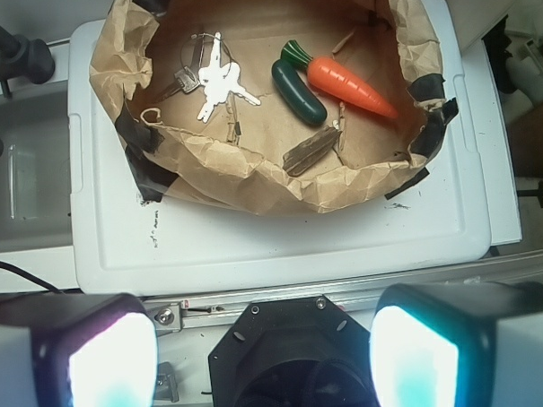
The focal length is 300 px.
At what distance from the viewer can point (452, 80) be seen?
30.8cm

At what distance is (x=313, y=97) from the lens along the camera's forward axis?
0.29 metres

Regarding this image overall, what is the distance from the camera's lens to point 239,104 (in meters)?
0.29

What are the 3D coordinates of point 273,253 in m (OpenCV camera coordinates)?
(0.002, 0.047, 0.283)

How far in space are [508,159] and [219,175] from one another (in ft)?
1.00

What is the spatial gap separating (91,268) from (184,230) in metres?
0.10

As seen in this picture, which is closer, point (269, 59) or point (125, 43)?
point (125, 43)

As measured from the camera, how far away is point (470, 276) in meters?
0.29

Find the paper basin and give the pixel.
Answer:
(250, 181)

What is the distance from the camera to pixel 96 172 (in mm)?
283

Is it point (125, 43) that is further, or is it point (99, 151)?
point (99, 151)

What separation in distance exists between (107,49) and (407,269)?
12.30 inches

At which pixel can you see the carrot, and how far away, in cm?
[350, 87], 28.1 cm

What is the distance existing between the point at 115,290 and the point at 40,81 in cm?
24.0

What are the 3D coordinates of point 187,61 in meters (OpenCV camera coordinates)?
(-0.086, -0.146, 0.296)

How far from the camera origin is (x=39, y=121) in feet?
0.95

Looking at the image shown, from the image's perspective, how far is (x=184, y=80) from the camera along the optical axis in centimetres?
29.3

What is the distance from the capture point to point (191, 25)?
30.0cm

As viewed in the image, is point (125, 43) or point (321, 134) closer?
point (125, 43)
